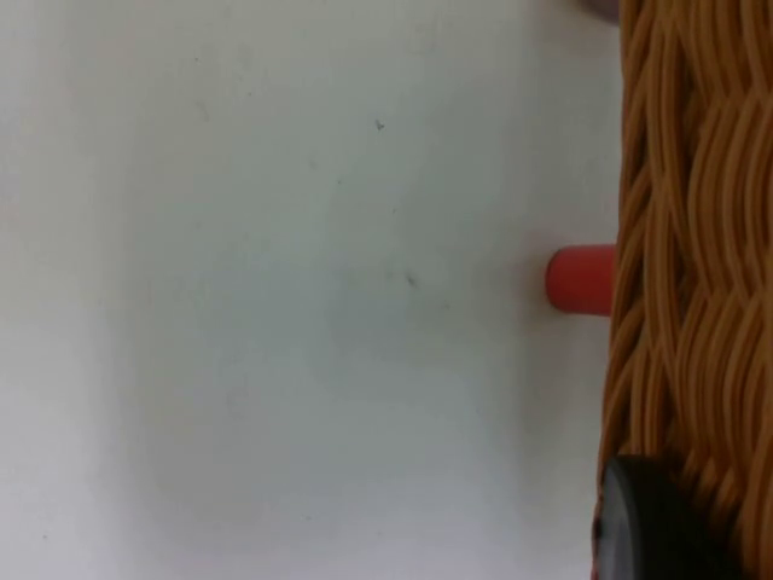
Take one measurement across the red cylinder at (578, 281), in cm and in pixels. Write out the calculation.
Physical size ≈ 2.7 cm
Opposite edges: (578, 311), (580, 246)
Size in the image = √((580 - 578)² + (311 - 246)²) = 65 px
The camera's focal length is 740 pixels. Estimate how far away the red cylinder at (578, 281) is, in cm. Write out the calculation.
Distance = focal length · physical size / size in the image = 740 · 2.7 / 65 = 30.7 cm
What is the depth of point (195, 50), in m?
0.245
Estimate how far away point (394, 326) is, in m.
0.278
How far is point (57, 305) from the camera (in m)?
0.229
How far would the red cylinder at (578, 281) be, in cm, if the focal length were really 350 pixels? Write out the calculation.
Distance = focal length · physical size / size in the image = 350 · 2.7 / 65 = 14.5 cm
